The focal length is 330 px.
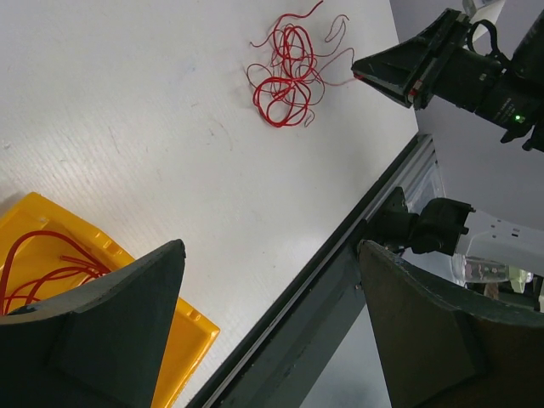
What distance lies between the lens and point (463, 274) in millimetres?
933

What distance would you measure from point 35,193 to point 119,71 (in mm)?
132

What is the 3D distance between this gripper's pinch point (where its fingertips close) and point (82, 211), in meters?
0.21

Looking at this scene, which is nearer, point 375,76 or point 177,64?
point 177,64

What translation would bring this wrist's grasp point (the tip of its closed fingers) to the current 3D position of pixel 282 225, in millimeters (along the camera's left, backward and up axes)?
(-13, -304, -5)

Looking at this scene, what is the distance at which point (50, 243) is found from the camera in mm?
255

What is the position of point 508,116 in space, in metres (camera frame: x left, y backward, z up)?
(-0.251, -0.353, 0.100)

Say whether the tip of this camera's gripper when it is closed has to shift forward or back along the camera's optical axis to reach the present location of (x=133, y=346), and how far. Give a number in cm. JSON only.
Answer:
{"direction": "back", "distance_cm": 5.2}

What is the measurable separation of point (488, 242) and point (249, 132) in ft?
1.27

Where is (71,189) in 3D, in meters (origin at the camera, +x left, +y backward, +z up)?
(0.168, -0.274, 0.016)

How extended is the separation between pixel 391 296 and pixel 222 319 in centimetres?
31.4

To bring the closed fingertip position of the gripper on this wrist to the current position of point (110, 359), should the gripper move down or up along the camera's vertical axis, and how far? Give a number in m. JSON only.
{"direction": "down", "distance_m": 0.021}

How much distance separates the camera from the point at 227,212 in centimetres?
38.7

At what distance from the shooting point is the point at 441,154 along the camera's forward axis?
0.80m

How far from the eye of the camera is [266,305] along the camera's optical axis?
0.44m

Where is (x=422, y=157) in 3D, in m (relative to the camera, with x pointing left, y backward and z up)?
(-0.340, -0.758, 0.118)

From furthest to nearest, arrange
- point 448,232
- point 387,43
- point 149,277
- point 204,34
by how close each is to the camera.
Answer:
point 387,43 → point 448,232 → point 204,34 → point 149,277

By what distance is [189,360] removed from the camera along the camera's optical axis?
10.88 inches

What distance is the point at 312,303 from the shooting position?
501mm

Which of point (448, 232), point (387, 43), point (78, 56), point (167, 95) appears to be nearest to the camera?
point (78, 56)

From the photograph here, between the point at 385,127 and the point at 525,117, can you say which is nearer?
the point at 525,117

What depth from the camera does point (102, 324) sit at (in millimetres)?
80

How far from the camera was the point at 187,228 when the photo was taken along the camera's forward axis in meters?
0.35

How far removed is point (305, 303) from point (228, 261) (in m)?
0.16

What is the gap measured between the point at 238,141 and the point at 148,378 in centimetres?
31.6

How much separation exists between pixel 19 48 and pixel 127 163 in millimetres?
112

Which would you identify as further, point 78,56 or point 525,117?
point 525,117
